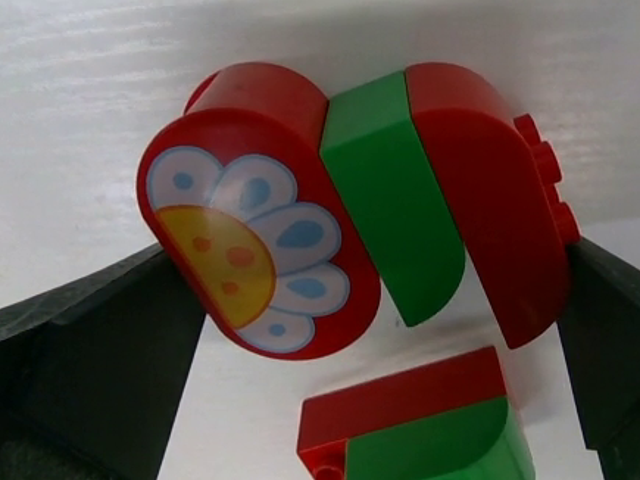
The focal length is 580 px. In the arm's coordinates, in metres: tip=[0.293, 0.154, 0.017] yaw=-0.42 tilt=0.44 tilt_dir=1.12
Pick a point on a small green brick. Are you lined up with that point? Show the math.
Small green brick: at (455, 466)
Going straight down, the gripper lands at: (378, 240)
Error right in the image ≈ 0.019 m
Error up in the image ≈ -0.050 m
Image right, in the arm's axes = (cos(yaw), sin(yaw)) = (cos(-0.42), sin(-0.42)) = (0.913, -0.408)
Image up, in the arm's axes = (-sin(yaw), cos(yaw)) = (0.408, 0.913)
Move = error right × image right + error up × image up = 0.019 × (0.913, -0.408) + (-0.050) × (0.408, 0.913) = (-0.003, -0.053) m
New position = tip + move = (0.293, 0.154) + (-0.003, -0.053) = (0.290, 0.101) m
Distance to move = √((-0.003)² + (-0.053)²) = 0.053 m
Lined up (within 0.02 m)? 0.053 ≥ 0.02, so no
